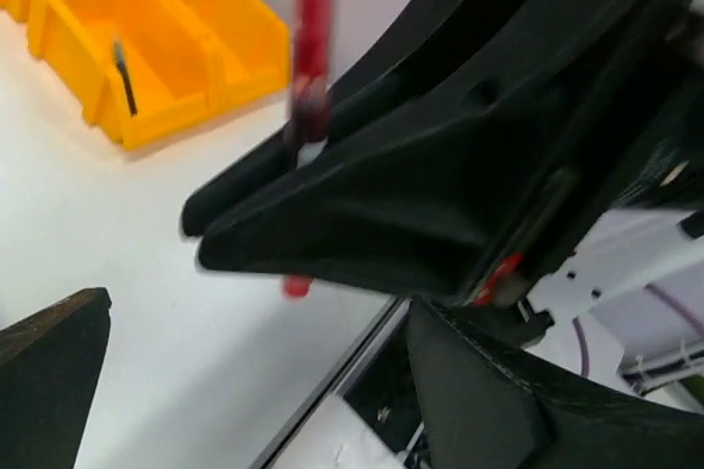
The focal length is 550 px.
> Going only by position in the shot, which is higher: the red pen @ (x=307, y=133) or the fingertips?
The red pen @ (x=307, y=133).
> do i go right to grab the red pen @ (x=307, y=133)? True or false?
True.
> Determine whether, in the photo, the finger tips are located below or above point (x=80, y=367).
Above.
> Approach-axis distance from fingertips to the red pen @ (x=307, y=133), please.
0.026 metres.
